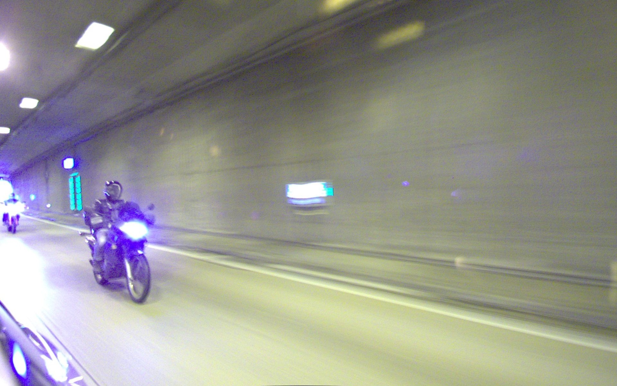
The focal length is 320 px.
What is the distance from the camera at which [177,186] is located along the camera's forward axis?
11.8 m

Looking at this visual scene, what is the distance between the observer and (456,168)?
5.41m

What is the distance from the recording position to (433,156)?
5.68 metres

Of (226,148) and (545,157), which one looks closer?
(545,157)

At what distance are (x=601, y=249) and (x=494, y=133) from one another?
81.1 inches

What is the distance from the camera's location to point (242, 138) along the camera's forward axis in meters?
9.21

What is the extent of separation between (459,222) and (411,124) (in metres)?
1.90

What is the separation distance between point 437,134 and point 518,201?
162 cm

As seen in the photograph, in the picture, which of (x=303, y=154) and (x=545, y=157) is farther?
(x=303, y=154)

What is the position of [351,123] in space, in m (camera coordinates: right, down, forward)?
(1.01, -1.42, 6.86)

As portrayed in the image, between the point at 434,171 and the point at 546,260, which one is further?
the point at 434,171

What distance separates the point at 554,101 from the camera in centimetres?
455

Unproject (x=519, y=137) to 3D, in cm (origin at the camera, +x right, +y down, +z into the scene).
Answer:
(326, -80, 484)

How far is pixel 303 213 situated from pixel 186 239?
14.6 ft

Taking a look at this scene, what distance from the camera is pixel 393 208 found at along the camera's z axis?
622 centimetres

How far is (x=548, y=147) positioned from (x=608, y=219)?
116 centimetres

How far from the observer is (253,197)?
9.04 m

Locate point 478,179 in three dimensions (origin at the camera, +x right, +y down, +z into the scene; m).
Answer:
(2.85, -0.20, 5.22)

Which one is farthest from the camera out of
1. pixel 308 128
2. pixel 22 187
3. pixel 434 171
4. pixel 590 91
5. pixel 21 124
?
pixel 22 187

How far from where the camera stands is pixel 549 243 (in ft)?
15.2

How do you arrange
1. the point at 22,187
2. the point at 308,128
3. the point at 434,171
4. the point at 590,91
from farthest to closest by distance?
the point at 22,187
the point at 308,128
the point at 434,171
the point at 590,91

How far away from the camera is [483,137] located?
515 centimetres

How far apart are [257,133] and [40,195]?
109 feet
